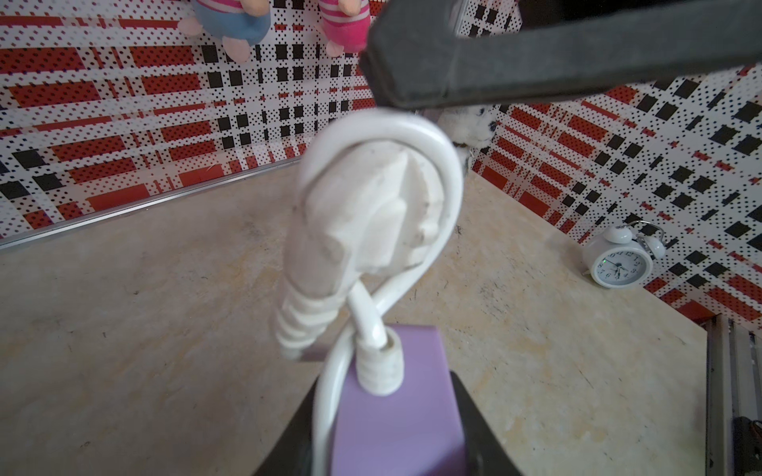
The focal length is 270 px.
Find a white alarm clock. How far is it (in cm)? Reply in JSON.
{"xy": [620, 253], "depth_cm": 43.6}
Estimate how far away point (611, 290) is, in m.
0.476
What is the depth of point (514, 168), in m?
0.660
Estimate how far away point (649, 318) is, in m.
0.450
